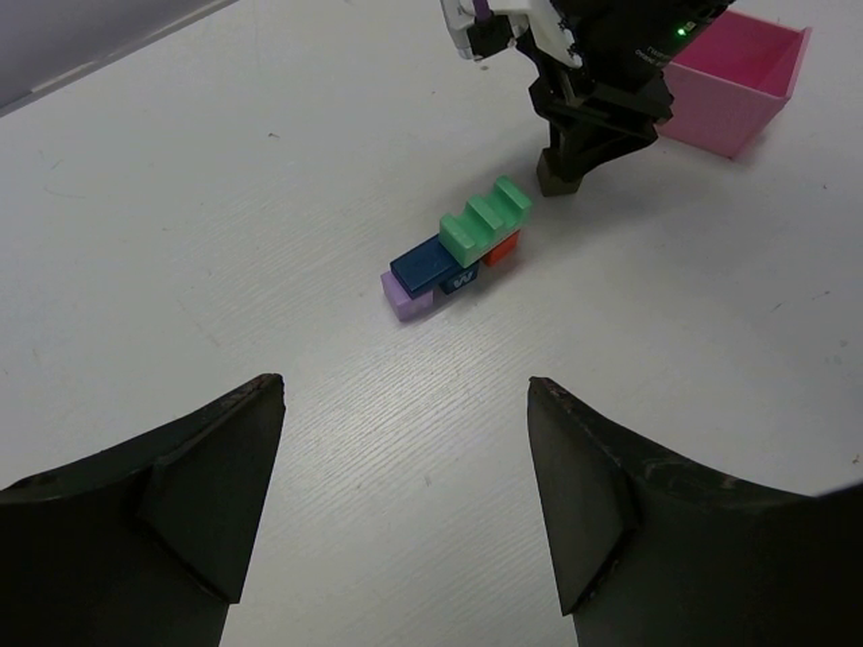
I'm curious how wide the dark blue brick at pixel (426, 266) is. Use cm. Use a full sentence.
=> In reality, the dark blue brick at pixel (426, 266) is 4.1 cm wide.
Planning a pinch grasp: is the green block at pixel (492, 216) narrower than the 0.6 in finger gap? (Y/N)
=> N
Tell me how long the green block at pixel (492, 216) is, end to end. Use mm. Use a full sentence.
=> The span of the green block at pixel (492, 216) along its longest direction is 64 mm.
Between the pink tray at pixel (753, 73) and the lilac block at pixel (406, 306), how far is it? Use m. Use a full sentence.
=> The distance separating the lilac block at pixel (406, 306) and the pink tray at pixel (753, 73) is roughly 0.363 m.
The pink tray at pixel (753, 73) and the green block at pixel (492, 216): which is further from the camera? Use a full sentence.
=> When the pink tray at pixel (753, 73) and the green block at pixel (492, 216) are compared by camera distance, the farther is the pink tray.
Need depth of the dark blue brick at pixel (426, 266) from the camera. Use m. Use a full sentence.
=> Measured from the camera, the dark blue brick at pixel (426, 266) is 0.379 m away.
